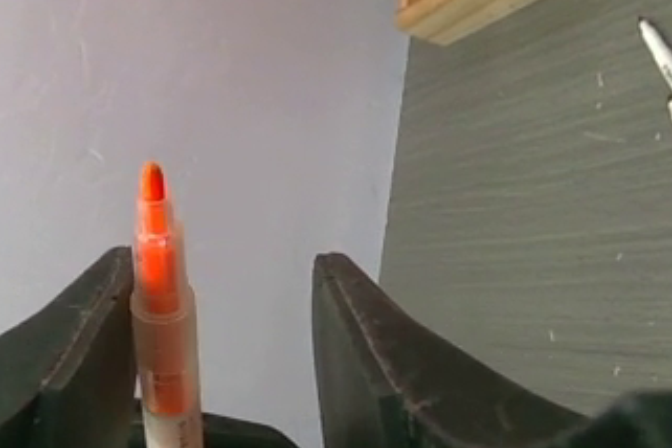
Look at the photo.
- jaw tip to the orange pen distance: 2.9cm
